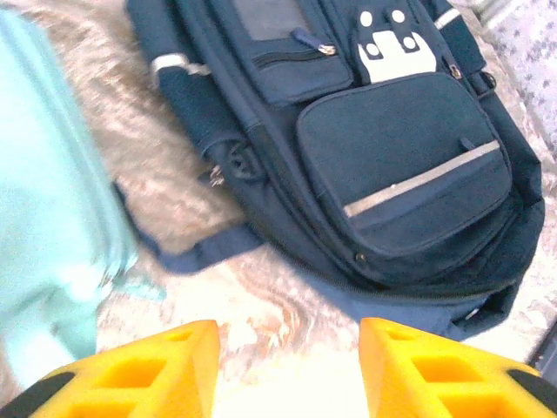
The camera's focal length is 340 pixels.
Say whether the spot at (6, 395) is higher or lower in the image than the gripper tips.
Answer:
lower
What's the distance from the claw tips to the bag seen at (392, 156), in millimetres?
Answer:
249
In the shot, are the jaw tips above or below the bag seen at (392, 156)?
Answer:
below
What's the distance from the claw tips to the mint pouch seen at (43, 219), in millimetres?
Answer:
156
